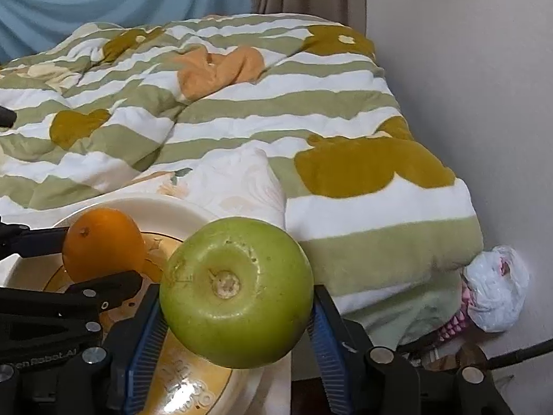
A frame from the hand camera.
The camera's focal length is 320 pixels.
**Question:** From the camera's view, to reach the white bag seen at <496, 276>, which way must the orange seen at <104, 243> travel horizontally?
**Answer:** Right.

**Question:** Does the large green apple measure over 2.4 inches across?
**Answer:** No.

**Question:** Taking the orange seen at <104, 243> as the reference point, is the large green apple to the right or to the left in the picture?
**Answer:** Right.

